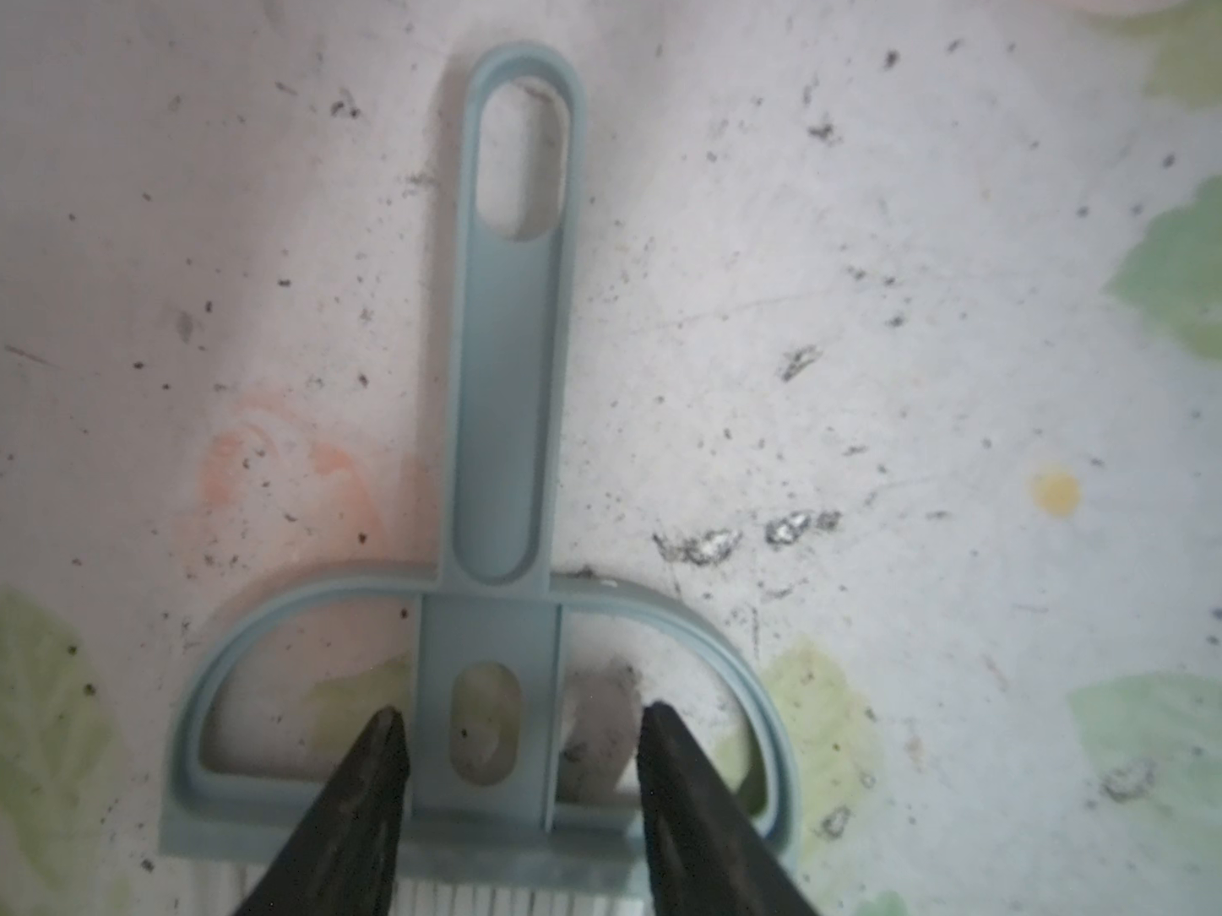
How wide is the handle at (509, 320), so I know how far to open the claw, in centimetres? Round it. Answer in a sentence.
The width of the handle at (509, 320) is 2 cm.

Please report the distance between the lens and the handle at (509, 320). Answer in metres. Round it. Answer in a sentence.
The estimated depth of the handle at (509, 320) from the camera is 0.09 m.

